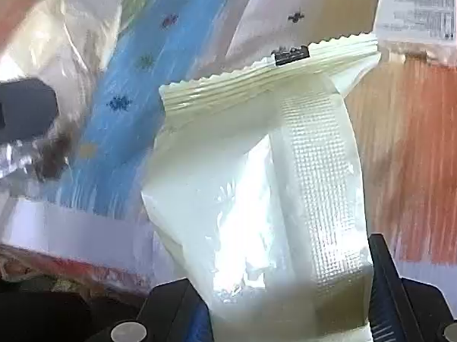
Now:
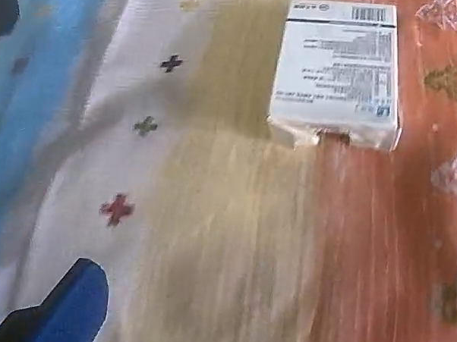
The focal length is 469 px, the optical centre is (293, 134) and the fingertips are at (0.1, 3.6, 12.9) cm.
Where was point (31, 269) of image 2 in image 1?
[185, 146]
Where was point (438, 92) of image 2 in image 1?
out of view
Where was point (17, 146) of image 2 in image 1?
[171, 72]
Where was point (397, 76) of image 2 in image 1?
out of view
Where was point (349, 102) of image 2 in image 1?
[426, 30]
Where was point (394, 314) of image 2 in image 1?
out of view
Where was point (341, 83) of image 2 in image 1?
[421, 20]
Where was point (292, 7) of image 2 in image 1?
out of view
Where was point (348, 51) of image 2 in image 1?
[425, 2]
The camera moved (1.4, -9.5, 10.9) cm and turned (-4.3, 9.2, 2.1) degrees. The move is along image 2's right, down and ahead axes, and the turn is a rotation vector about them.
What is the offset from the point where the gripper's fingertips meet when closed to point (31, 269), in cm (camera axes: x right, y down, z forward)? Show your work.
Match in image 1: (185, 146)
Lens distortion: too large to triangulate
Depth by eye ≈ 23.6 cm
Right of the camera ≈ -15.4 cm
Down from the camera ≈ 7.9 cm
Offset = (right, down, depth) - fingertips = (-15.4, 7.9, 23.6) - (0.1, 3.6, 12.9) = (-15.5, 4.3, 10.7) cm
Between the fingers? no
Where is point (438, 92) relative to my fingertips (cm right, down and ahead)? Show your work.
Match in image 1: out of view, so can't triangulate
Depth by eye ≈ 27.8 cm
Right of the camera ≈ 8.9 cm
Down from the camera ≈ -2.6 cm
Offset = (right, down, depth) - fingertips = (8.9, -2.6, 27.8) - (0.1, 3.6, 12.9) = (8.8, -6.2, 14.9) cm
Between the fingers? no
